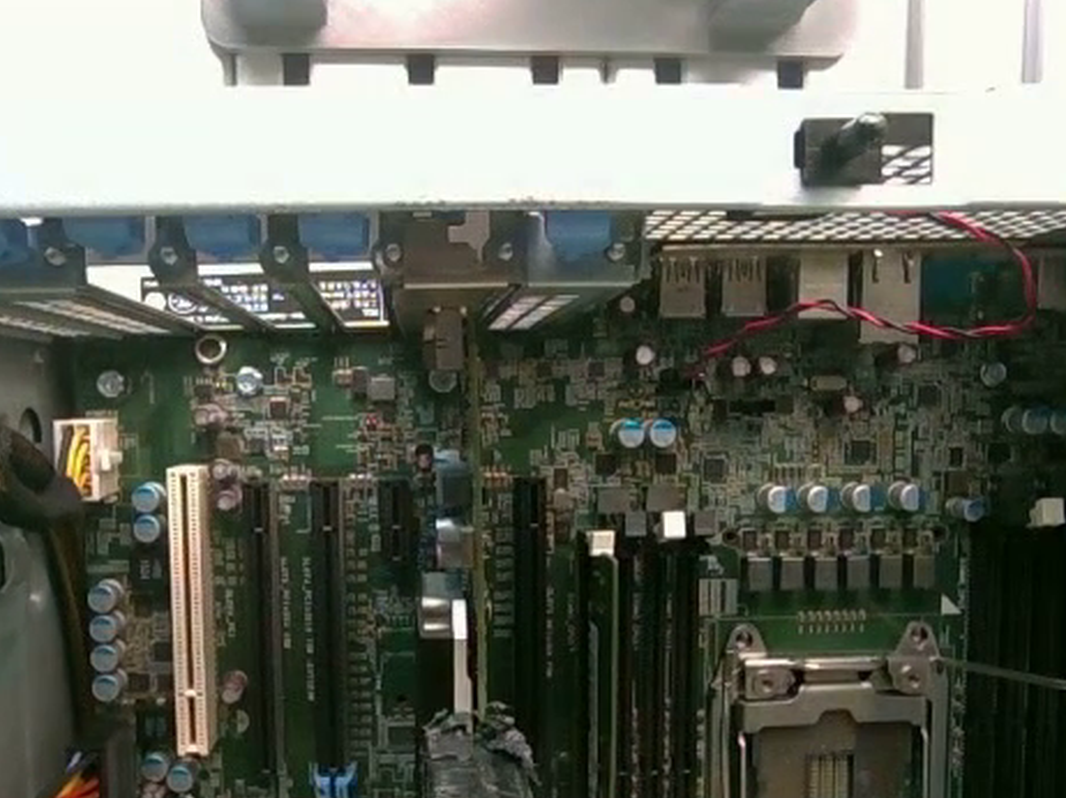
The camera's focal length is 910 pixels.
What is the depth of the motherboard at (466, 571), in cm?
28.3
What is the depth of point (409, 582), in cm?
28.0
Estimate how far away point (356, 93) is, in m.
0.122
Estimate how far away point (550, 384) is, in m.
0.277
